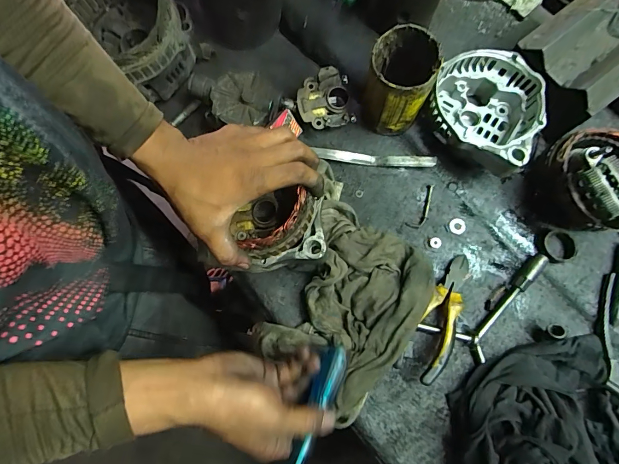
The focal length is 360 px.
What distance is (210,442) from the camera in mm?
1145

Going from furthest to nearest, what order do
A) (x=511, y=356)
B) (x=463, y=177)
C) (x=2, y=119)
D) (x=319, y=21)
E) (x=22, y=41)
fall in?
1. (x=319, y=21)
2. (x=463, y=177)
3. (x=511, y=356)
4. (x=22, y=41)
5. (x=2, y=119)

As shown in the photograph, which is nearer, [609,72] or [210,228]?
[210,228]

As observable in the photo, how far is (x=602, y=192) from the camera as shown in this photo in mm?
360

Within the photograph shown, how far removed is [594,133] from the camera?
1.406 ft

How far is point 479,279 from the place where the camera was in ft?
1.474

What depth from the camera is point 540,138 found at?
1.587ft

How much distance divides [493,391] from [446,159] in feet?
0.920

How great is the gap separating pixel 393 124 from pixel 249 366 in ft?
1.090

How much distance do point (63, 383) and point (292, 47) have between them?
0.493 m

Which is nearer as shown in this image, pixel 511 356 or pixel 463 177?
pixel 511 356

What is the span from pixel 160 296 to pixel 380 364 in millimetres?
312

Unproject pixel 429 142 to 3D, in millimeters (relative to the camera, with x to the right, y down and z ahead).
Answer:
(160, -120, 485)

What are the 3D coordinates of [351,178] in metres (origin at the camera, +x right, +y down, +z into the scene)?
(0.055, -0.072, 0.480)

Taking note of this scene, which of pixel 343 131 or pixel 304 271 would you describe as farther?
pixel 343 131

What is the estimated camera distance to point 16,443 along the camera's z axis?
257 mm

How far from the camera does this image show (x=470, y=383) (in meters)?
0.407

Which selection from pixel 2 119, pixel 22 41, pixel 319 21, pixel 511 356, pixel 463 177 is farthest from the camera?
pixel 319 21

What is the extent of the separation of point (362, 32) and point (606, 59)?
0.294 m

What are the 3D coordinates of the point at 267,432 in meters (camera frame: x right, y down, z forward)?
(-0.036, 0.169, 0.302)

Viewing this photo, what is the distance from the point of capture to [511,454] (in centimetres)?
34.3

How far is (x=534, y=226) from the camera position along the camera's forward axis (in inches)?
18.33

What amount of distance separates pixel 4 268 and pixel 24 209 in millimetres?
48
